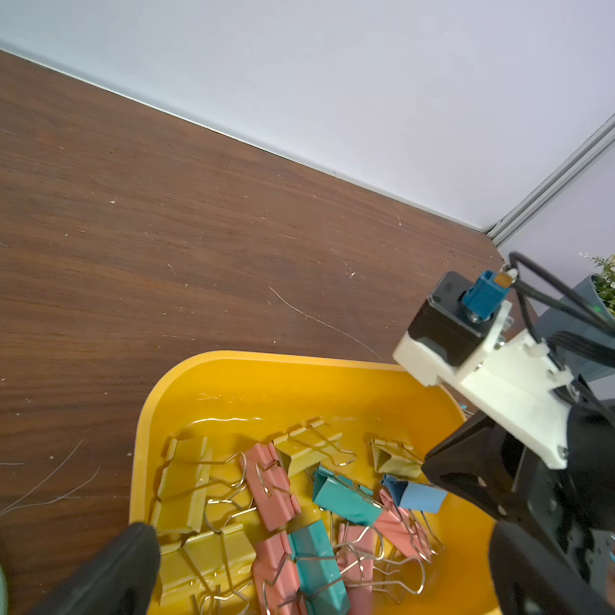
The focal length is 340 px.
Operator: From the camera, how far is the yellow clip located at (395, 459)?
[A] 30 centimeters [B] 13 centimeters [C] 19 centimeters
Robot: A
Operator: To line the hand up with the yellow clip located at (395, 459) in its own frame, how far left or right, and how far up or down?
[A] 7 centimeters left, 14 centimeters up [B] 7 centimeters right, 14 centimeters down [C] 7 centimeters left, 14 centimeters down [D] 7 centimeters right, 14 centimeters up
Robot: B
